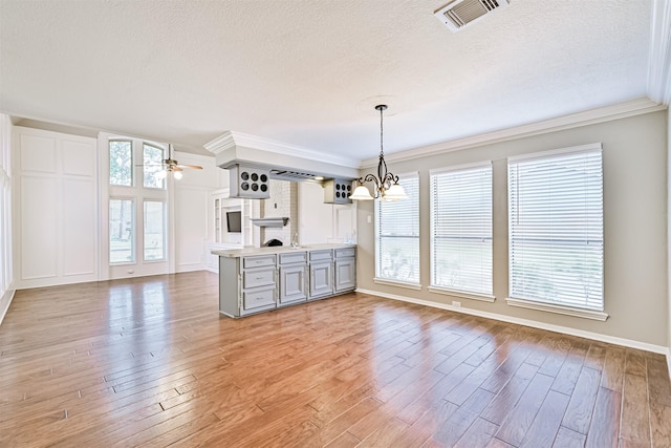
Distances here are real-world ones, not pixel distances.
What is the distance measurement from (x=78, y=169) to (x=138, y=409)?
23.3 feet

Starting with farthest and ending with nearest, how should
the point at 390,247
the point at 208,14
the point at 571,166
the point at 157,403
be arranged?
the point at 390,247 → the point at 571,166 → the point at 157,403 → the point at 208,14

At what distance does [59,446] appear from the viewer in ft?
6.07

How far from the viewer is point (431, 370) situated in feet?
9.23

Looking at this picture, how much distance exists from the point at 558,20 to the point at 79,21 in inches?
117

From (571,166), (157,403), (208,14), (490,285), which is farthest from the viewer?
(490,285)

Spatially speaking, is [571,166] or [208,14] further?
[571,166]

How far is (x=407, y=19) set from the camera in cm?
189

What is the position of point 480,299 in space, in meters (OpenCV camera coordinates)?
(2.09, 1.09, 4.42)

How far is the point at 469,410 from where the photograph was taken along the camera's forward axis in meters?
2.21

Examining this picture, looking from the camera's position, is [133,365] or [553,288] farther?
[553,288]

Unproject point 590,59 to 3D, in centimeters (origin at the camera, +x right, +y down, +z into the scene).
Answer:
(199, -128, 239)

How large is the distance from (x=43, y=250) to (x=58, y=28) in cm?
682

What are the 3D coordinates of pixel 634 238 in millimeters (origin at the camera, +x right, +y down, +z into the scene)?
(3176, 156, 3260)

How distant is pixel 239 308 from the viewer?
4.43 m

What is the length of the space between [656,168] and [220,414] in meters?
4.63

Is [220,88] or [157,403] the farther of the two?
[220,88]

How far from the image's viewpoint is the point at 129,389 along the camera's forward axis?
2.52 metres

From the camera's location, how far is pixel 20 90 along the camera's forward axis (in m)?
2.81

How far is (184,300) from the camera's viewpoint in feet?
18.1

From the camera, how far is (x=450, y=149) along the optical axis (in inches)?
186

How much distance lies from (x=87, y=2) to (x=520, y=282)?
4932 mm

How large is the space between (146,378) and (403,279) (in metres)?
3.91
